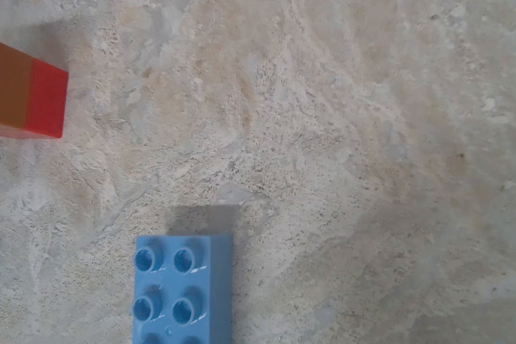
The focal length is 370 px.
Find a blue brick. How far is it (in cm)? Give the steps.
Location: (181, 308)
Opposite edges: (133, 331), (230, 333)
Size in the image = sqrt((230 - 133)^2 + (333 - 331)^2) = 97 px
Real size ≈ 3.6 cm
Depth = focal length * real size / size in the image = 370 * 3.6 / 97 = 13.7 cm
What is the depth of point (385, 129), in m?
0.14
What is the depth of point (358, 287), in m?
0.14
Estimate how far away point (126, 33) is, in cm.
18.1
